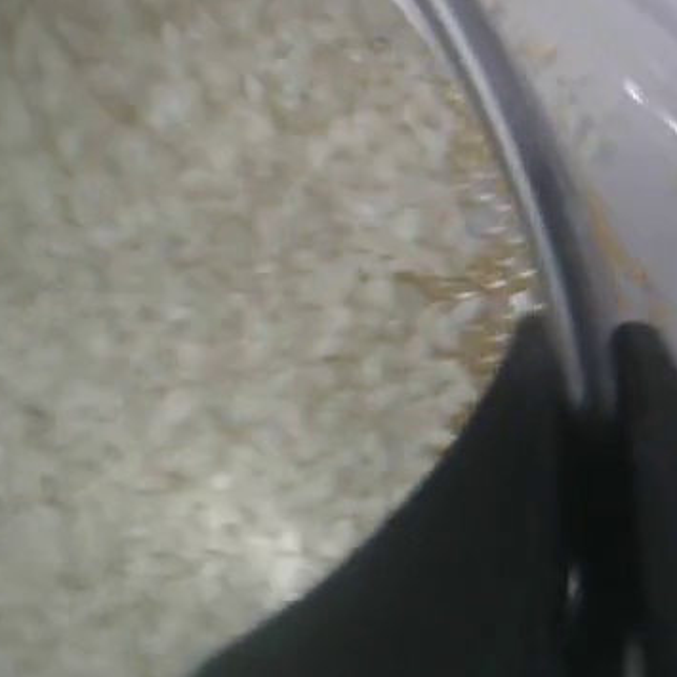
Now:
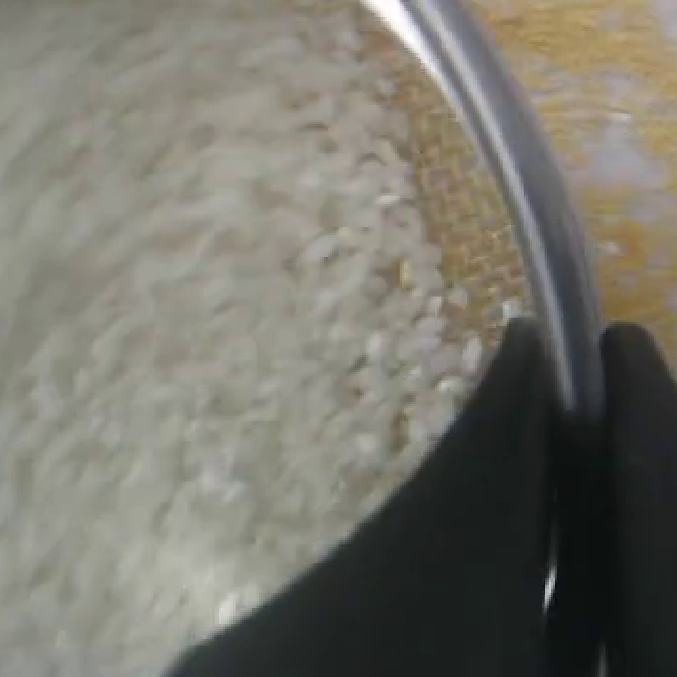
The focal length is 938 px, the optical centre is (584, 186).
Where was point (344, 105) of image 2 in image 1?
[107, 259]
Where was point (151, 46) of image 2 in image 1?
out of view
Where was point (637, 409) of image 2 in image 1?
on the gripper
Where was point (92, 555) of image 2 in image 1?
out of view
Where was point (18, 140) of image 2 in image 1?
out of view
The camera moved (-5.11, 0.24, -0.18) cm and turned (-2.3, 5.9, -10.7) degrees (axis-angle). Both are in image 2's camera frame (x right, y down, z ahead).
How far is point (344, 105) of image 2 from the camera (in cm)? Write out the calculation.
Match in image 1: (107, 259)
Lens distortion: small
Corrected for the turn = (107, 259) rotated by (2.3, -5.9, 10.7) degrees = (-23, 120)
Disparity in x = -23 - 344 = -367 px
Pixels from centre = -23 - 584 = -607 px
Depth = (focal length * move right - pixels from centre * move ahead) / disparity = (938 * (-5.11) - (-607) * (-0.18)) / (-367) = (-4793.18 - 109.26) / (-367) = -4902.44 / (-367) = 13.4 cm
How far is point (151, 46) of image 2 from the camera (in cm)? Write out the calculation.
Match in image 1: out of view, so can't triangulate
Depth ≈ 13.5 cm
